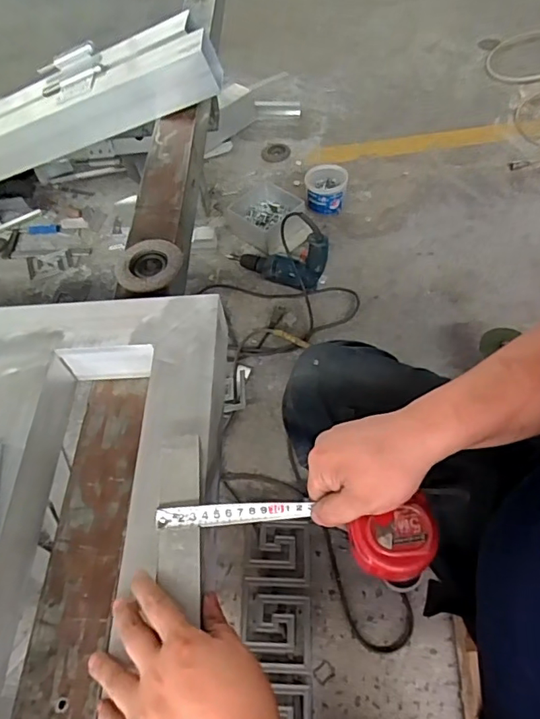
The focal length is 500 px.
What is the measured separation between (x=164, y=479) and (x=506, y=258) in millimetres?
1181

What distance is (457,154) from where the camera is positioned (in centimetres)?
159.3

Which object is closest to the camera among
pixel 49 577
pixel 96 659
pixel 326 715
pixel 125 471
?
pixel 96 659

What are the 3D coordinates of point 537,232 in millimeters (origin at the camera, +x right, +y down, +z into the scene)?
(745, -354, 1384)

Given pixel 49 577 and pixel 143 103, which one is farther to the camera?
pixel 143 103

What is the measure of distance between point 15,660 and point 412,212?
4.584 feet

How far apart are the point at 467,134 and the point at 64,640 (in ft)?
5.875

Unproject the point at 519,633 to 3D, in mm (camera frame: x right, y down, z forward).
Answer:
(168, 184, 334)

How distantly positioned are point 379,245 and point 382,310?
8.94 inches

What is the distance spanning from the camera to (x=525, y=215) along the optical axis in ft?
4.709

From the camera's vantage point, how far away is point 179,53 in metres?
0.852

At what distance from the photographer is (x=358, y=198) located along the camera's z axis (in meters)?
1.507

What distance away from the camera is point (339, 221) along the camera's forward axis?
4.633 feet

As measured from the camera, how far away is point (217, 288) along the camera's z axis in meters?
1.283

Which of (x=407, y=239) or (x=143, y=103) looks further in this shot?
(x=407, y=239)

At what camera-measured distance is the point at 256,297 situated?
127.0 centimetres

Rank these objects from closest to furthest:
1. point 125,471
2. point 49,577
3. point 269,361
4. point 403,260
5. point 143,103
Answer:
point 49,577 < point 125,471 < point 143,103 < point 269,361 < point 403,260

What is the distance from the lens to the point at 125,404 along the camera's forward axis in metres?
0.601

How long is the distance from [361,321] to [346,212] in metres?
0.392

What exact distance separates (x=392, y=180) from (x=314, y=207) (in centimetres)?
31.0

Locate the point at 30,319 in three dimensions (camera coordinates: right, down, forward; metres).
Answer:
(-0.285, -0.048, 0.593)

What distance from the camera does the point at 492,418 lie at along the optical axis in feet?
1.233
